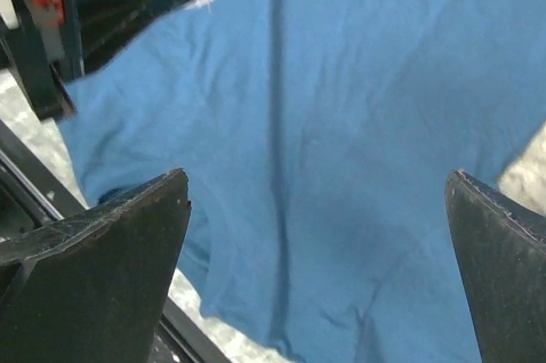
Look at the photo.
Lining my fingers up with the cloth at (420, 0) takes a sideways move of 0.094 meters right.
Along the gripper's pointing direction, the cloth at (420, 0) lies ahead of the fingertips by 0.313 meters.
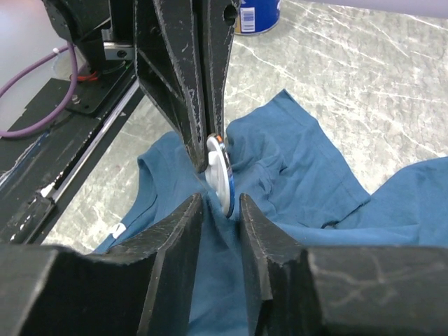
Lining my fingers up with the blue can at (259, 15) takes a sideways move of 0.048 meters right.
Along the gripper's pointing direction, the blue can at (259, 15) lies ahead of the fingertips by 0.371 meters.
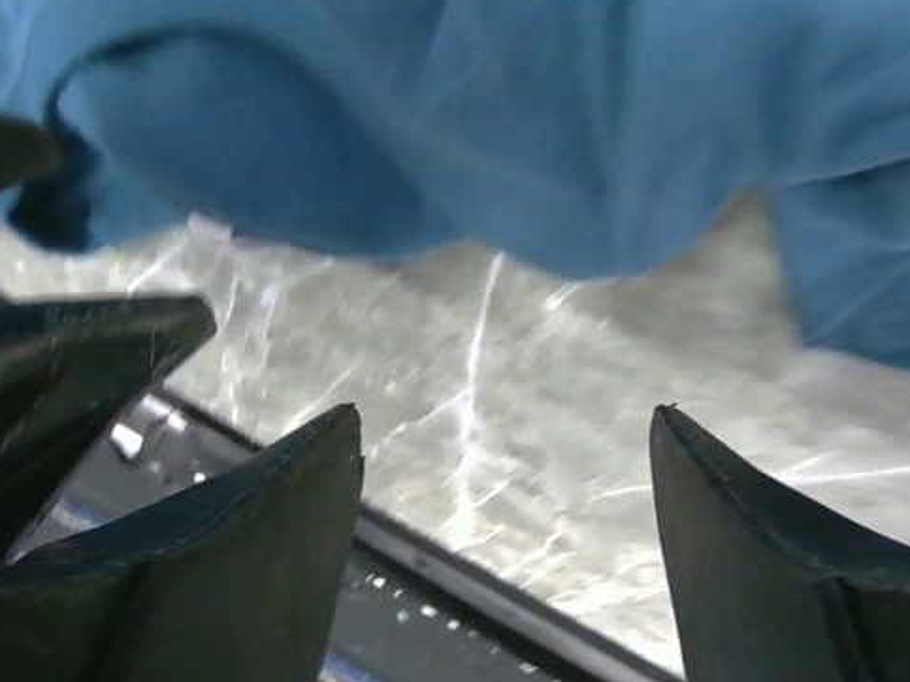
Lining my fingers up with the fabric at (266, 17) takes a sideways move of 0.059 meters left.
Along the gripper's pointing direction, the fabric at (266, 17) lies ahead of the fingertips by 0.089 meters.
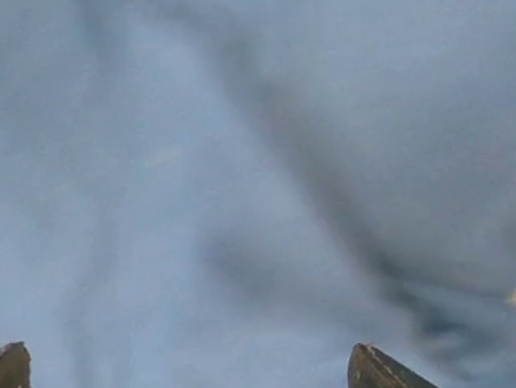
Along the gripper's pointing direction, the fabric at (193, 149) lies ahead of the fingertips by 0.103 meters.
